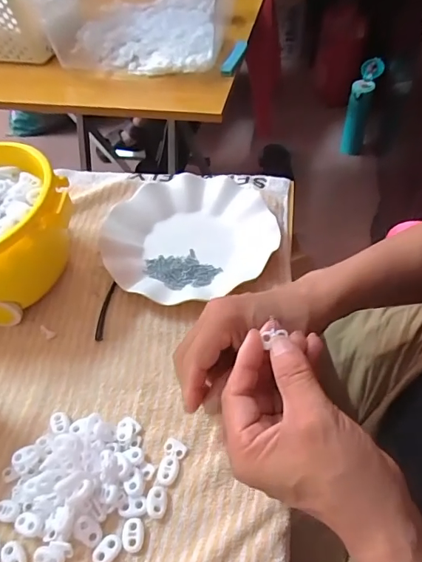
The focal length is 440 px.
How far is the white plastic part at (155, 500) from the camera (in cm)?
33.4
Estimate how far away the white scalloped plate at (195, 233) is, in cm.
48.5
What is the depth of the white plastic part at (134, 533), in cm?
32.3
